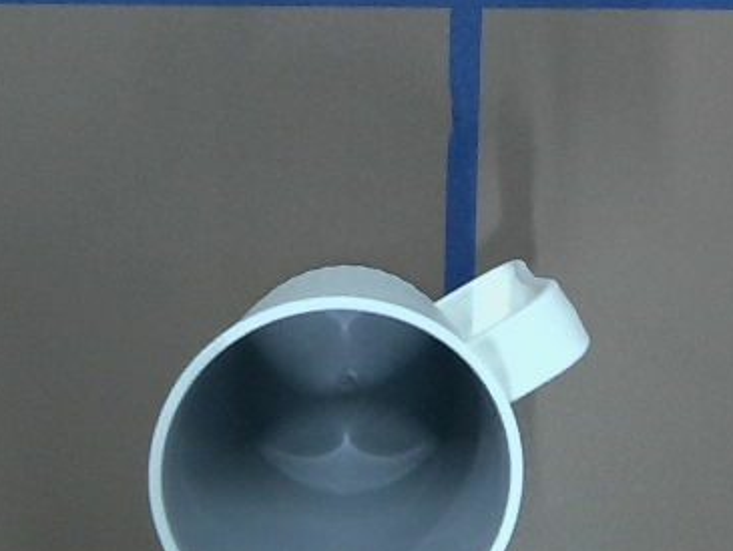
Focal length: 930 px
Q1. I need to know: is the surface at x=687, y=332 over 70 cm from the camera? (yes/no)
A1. No

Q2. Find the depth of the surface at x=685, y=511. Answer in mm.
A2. 310 mm

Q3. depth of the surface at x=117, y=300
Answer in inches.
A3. 11.9 in

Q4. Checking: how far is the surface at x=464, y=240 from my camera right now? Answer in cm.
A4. 30.0 cm

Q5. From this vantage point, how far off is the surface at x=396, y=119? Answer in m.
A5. 0.295 m

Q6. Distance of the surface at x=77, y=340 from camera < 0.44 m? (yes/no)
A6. Yes

